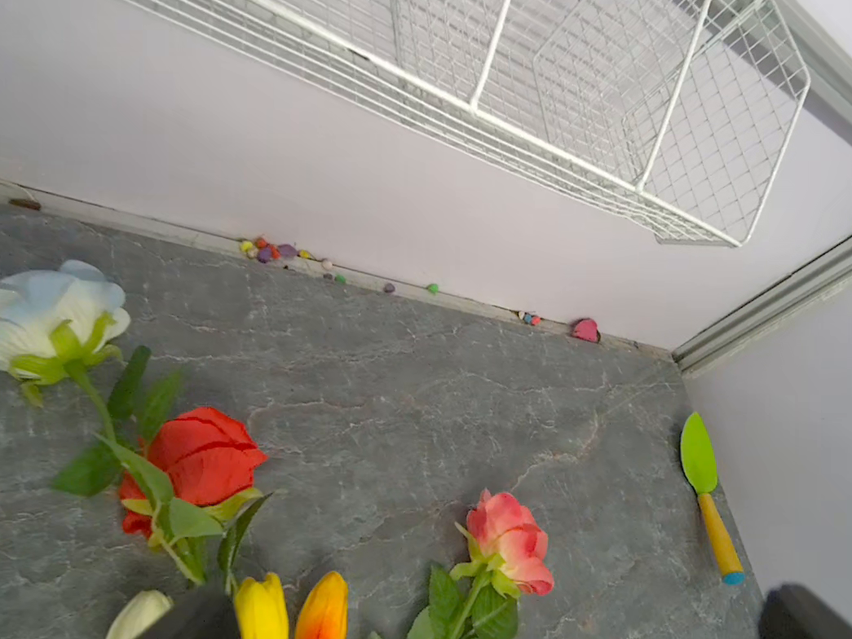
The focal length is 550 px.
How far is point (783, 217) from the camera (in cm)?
64.9
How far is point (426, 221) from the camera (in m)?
0.542
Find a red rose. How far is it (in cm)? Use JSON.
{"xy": [207, 455], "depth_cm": 34.2}
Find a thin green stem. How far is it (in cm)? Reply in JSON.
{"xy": [457, 627], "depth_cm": 41.5}
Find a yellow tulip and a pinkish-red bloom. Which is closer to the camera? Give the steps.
Yellow tulip: at (262, 601), depth ≈ 33.3 cm
Pinkish-red bloom: at (501, 522), depth ≈ 44.7 cm
Depths: 33.3 < 44.7
Answer: yellow tulip
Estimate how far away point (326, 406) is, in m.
0.462
